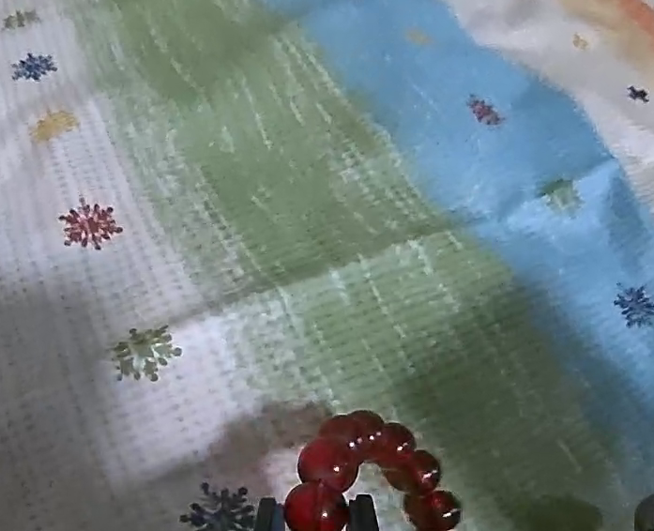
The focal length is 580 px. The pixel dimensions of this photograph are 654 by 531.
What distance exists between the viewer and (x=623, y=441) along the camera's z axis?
0.19 metres

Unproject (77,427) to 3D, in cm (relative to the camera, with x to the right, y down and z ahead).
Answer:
(-7.5, 4.6, 15.7)

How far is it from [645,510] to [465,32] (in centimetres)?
28.4

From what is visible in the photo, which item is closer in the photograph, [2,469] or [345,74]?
[2,469]

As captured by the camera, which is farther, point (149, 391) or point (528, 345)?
point (528, 345)

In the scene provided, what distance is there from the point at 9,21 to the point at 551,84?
1.014ft

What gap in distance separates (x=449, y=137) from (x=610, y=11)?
29.3 cm

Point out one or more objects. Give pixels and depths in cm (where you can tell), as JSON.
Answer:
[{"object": "striped cloth", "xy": [324, 180], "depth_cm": 23.3}, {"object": "red bead bracelet", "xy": [380, 508]}]

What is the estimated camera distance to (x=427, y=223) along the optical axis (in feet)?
0.75

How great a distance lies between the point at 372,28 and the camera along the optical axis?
307 mm

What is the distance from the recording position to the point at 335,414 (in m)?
0.17

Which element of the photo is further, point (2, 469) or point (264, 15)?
point (264, 15)

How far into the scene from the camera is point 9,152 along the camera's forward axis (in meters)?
0.21

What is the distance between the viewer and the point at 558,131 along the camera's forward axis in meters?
0.28

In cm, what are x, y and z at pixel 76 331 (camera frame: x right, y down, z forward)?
(-8.2, 1.9, 17.5)

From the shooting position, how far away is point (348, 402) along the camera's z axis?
178mm

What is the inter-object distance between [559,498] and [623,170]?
177mm

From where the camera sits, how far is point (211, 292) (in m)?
0.19
